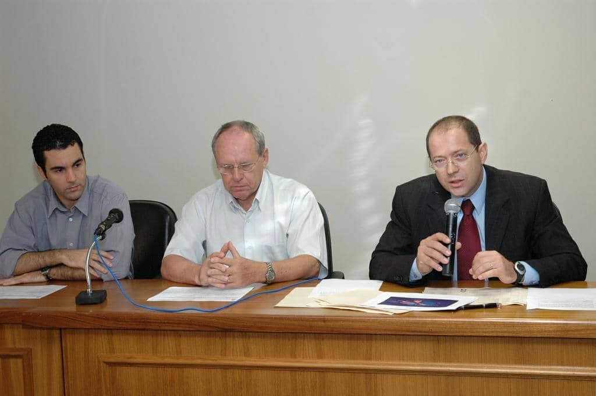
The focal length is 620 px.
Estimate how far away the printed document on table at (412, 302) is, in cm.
209.2
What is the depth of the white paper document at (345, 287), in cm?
245.7
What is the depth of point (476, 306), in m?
2.004
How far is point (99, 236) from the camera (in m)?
2.361
